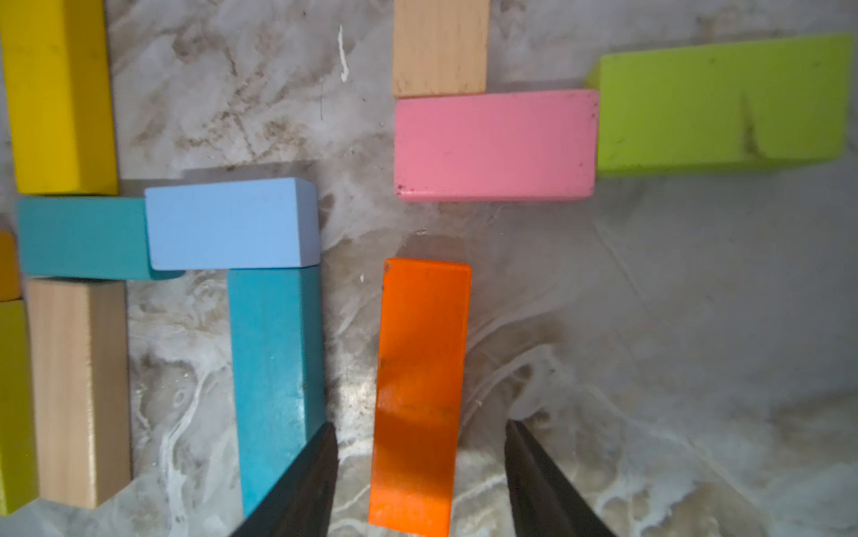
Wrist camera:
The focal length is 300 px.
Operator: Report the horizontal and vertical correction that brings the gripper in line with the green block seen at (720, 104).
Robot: Slide 8.2 centimeters to the right and 8.8 centimeters up.
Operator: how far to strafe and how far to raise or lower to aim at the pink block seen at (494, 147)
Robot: Shift 2.1 centimeters to the right and 7.7 centimeters up.
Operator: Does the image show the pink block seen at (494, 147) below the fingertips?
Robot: No.
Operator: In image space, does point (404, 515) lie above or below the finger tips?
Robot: In the image, point (404, 515) is below the finger tips.
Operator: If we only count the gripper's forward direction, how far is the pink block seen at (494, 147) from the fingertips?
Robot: 3.4 centimeters.
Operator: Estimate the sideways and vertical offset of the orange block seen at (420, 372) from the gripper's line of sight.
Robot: 0.1 centimeters to the left and 1.3 centimeters up, then it's aligned.
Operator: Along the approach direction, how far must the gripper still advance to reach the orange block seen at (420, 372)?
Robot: Approximately 1.3 centimeters.
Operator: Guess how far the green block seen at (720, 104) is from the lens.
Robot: It's about 8.3 centimeters away.
